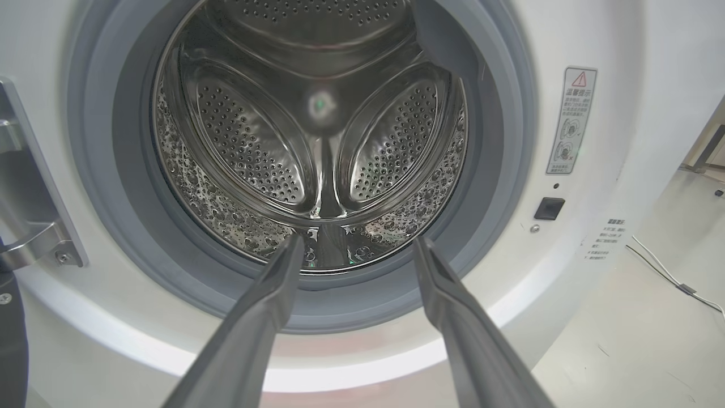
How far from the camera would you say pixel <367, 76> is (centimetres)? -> about 45 cm
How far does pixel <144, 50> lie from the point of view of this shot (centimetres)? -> about 16 cm
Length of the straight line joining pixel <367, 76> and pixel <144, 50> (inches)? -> about 13 in
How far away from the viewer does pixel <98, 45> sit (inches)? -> about 5 in
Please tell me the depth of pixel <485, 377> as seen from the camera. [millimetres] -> about 55 mm
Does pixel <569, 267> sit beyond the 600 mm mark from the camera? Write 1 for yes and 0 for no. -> 0
